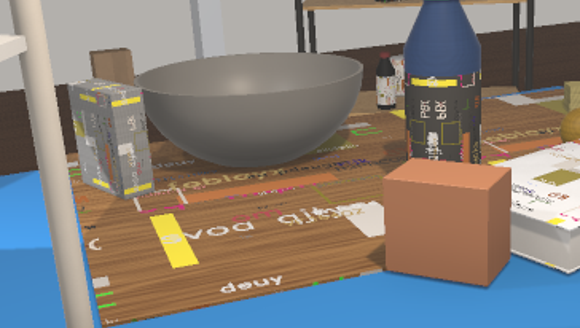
Operator: 90 centimetres: is the bowl @ [250, 117] farther than that from the camera? Answer yes or no.
Robot: no
Operator: how much deeper in the frame is point [144, 188] than point [21, 312]
Use cm.
Robot: 18.4 centimetres
Operator: For this image, is the box @ [112, 137] less than 100 centimetres away from the camera? Answer yes or no.
Robot: yes
